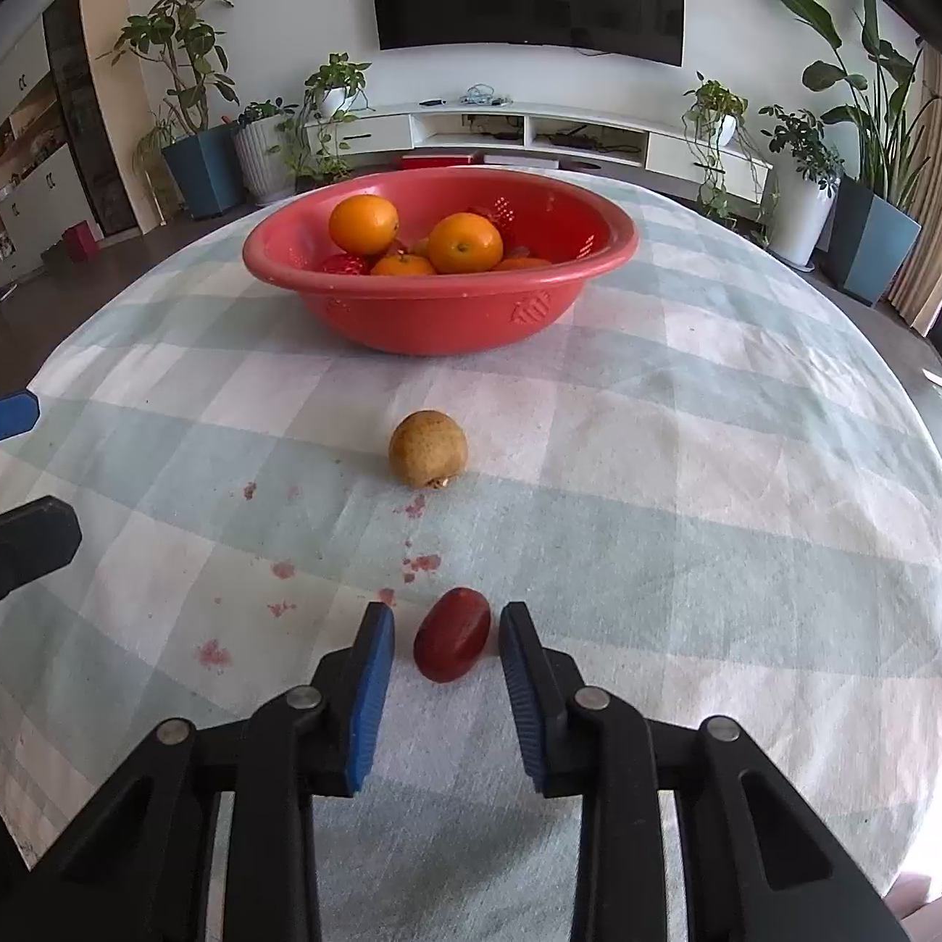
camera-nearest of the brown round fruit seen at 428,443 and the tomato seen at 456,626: the tomato
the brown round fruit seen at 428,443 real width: 2.6 centimetres
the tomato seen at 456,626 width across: 1.8 centimetres
